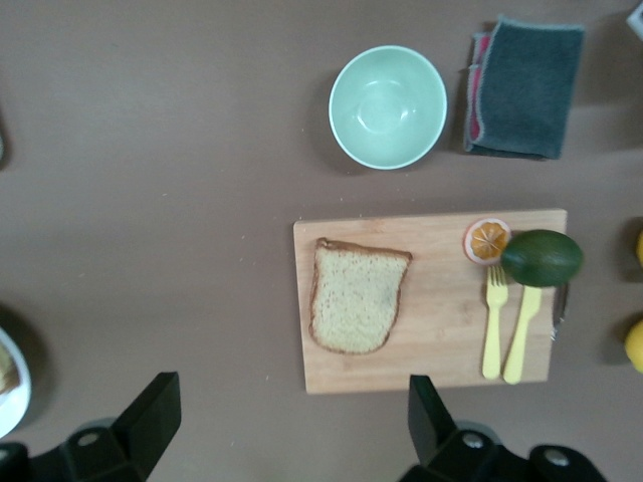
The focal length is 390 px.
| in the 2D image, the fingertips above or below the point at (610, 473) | above |
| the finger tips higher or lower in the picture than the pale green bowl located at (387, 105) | lower |
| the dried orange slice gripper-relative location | right: 0.21 m, up: 0.03 m, forward: 0.30 m |
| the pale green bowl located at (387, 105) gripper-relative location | right: 0.08 m, up: 0.18 m, forward: 0.29 m |
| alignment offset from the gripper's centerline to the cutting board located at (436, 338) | right: 0.16 m, down: 0.11 m |
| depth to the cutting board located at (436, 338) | 0.51 m |
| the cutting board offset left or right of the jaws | right: 0.16 m |
